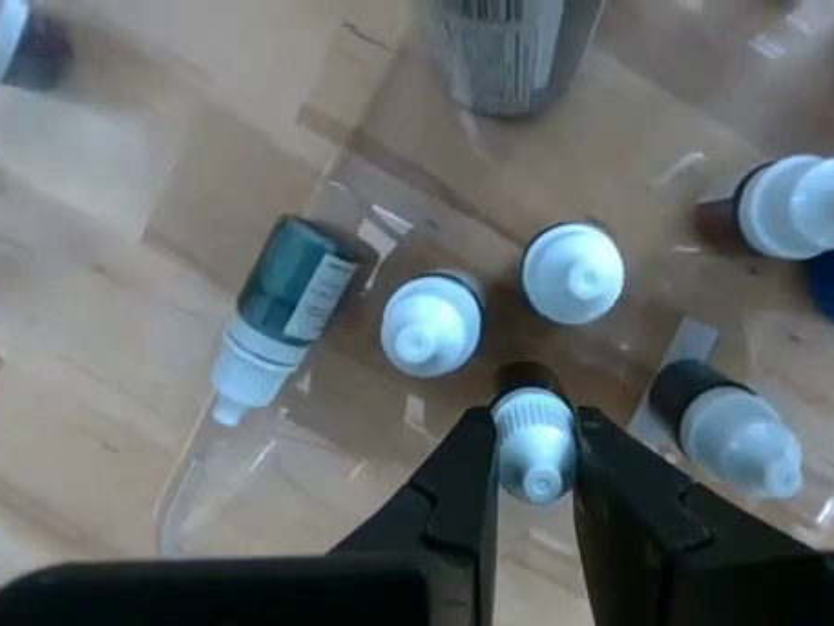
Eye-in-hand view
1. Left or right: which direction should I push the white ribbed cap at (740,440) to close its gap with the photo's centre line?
left
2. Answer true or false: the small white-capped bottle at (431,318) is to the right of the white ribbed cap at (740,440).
false
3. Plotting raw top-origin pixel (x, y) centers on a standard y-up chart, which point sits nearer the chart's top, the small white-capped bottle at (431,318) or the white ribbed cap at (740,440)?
the white ribbed cap
